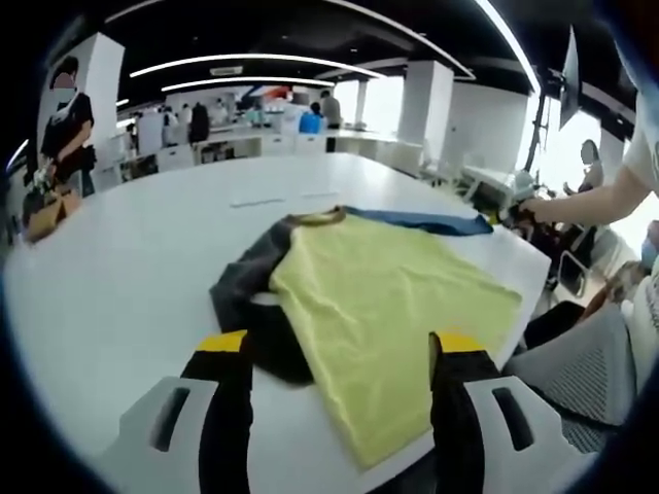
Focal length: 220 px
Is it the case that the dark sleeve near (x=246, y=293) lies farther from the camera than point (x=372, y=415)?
Yes
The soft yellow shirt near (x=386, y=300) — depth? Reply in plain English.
I'd estimate 279 mm.
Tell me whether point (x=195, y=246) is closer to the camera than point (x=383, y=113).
Yes
